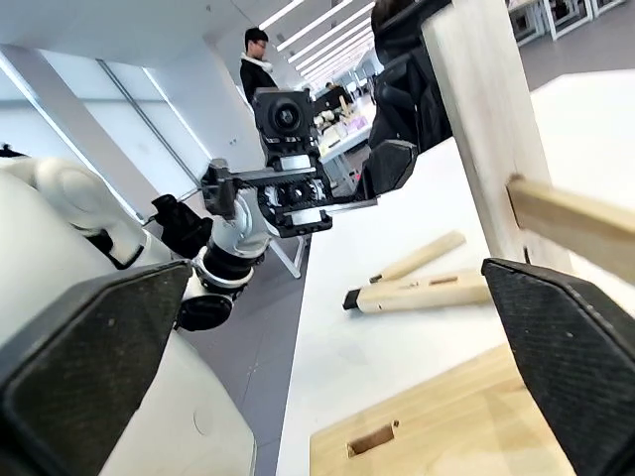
> Is the distance from the camera to the spot at <94, 238> smaller than the distance from the camera to the spot at <439, 267>? (yes/no)
Yes.
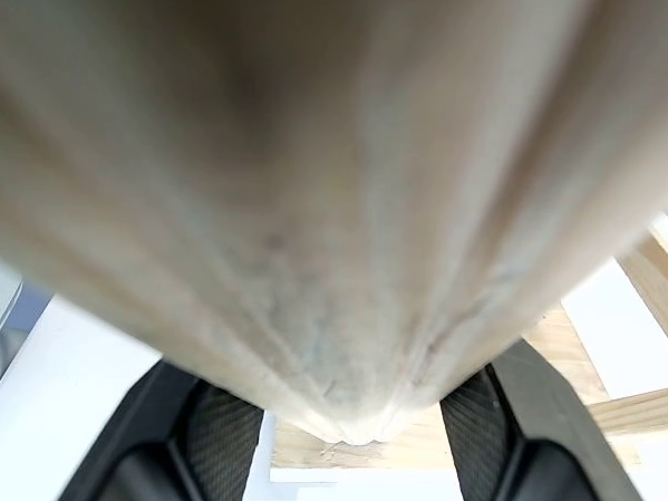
> Is the distance from the camera to the spot at <205, 50> smaller than the distance from the camera to the spot at <34, 465>? (yes/no)
Yes.
